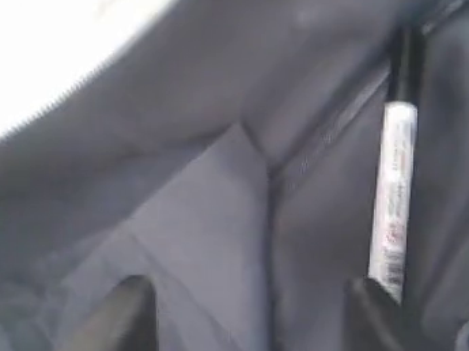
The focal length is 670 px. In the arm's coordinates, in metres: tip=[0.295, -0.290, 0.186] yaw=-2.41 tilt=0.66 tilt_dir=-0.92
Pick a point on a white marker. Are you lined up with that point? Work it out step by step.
White marker: at (394, 184)
Spot straight below the gripper: (224, 338)
Offset right in the image ≈ 0.064 m
Offset up in the image ≈ 0.057 m
Image right, in the arm's axes = (cos(yaw), sin(yaw)) = (cos(-2.41), sin(-2.41)) = (-0.744, -0.668)
Image up, in the arm's axes = (-sin(yaw), cos(yaw)) = (0.668, -0.744)
Move = offset right * image right + offset up * image up = 0.064 * (-0.744, -0.668) + 0.057 * (0.668, -0.744) = (-0.010, -0.085) m
Goal = tip + move = (0.295, -0.290) + (-0.010, -0.085) = (0.285, -0.375) m
Length of the move = sqrt((-0.010)^2 + (-0.085)^2) = 0.086 m
Lined up (within 0.02 m)? 0.086 >= 0.02, so no
